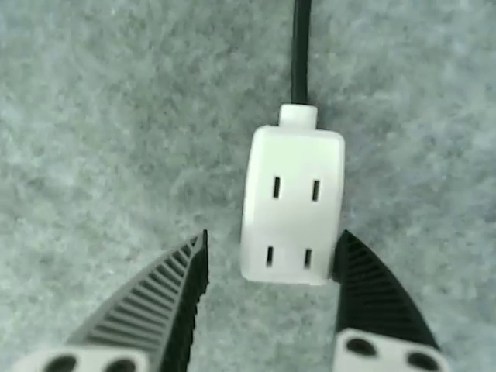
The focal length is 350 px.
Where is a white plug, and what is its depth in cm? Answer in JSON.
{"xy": [295, 174], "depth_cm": 10.2}
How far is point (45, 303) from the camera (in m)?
0.132
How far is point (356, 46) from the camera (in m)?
0.100
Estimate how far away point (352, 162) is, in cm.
11.1
